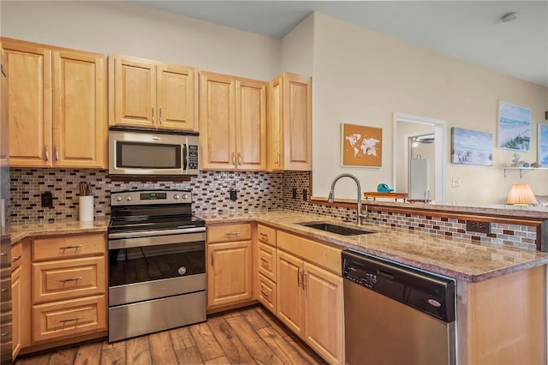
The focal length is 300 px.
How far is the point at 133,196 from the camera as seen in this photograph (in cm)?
273

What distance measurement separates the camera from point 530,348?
51.8 inches

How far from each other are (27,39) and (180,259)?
7.21 ft

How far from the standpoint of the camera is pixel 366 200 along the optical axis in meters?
2.31

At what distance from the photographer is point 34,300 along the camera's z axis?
201 centimetres

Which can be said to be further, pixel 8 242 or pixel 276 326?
pixel 276 326

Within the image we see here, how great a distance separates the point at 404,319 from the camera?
51.6 inches

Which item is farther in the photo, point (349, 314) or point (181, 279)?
point (181, 279)

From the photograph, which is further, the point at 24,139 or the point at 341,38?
the point at 341,38

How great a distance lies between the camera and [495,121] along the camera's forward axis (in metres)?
4.44

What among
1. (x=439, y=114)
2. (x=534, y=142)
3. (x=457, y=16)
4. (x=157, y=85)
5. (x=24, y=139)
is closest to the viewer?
(x=24, y=139)

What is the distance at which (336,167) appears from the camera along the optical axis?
3.08 meters

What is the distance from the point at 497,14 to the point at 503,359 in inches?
130

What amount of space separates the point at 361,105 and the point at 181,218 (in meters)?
2.20

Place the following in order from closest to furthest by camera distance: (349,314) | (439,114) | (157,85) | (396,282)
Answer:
1. (396,282)
2. (349,314)
3. (157,85)
4. (439,114)

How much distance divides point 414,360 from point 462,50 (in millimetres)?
3930

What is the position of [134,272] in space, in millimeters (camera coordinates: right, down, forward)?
(-1054, 684, 2264)

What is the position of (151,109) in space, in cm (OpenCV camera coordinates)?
(-105, -63, 257)

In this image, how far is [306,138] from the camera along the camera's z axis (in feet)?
9.61

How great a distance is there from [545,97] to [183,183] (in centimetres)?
622

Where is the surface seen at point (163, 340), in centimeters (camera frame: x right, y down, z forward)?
(-82, 118, 223)

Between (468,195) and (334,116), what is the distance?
8.28ft

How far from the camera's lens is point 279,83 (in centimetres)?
287
